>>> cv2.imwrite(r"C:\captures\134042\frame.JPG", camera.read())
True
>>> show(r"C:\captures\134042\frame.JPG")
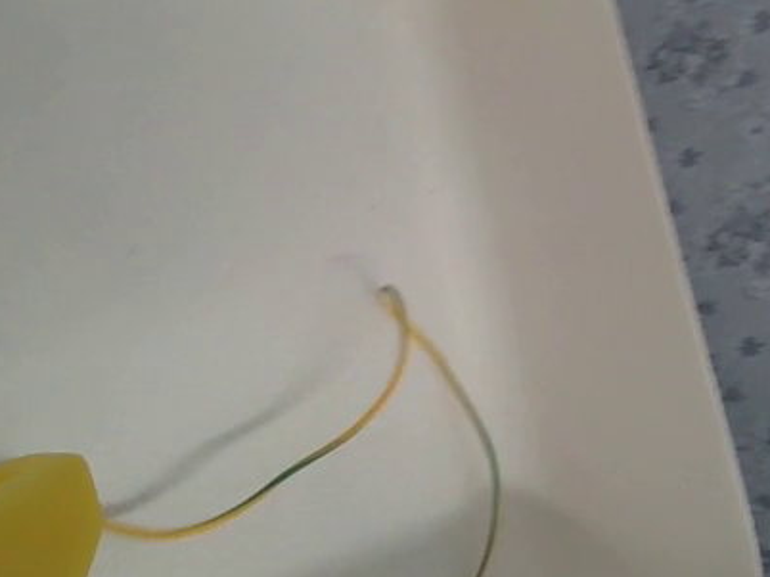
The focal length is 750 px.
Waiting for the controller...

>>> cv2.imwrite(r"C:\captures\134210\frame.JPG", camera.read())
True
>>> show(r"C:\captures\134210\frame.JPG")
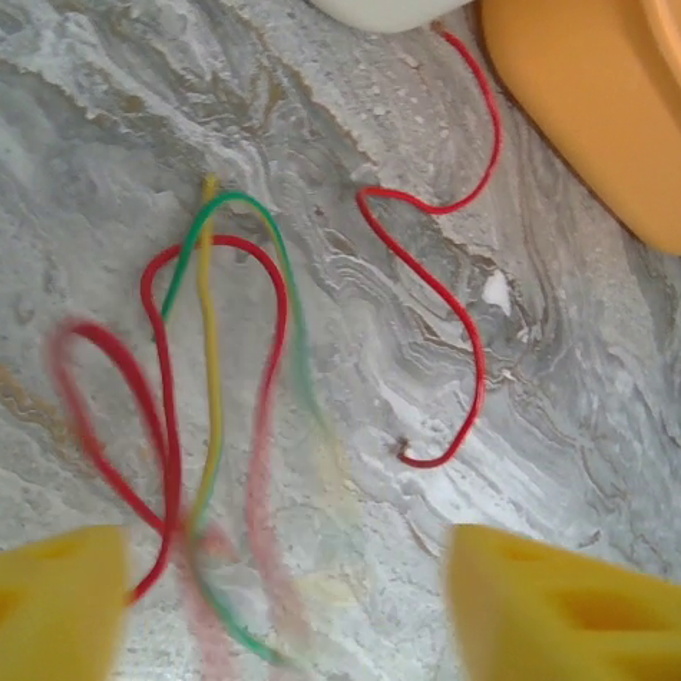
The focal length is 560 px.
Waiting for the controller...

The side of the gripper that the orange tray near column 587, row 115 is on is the right.
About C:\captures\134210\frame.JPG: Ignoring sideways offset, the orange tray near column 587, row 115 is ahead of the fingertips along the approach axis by 19 cm.
